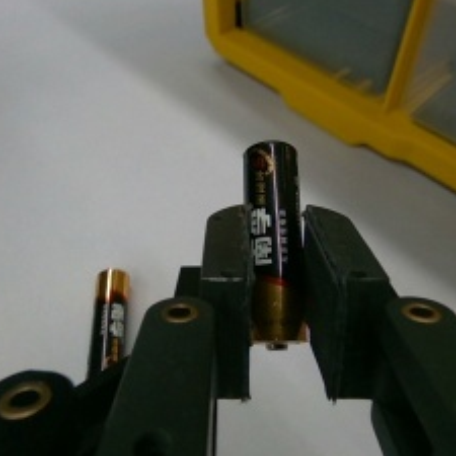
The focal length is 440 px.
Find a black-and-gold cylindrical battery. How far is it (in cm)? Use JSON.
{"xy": [270, 157], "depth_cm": 9.2}
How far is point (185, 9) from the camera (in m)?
0.353
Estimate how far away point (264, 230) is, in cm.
8.8
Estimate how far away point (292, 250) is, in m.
0.088
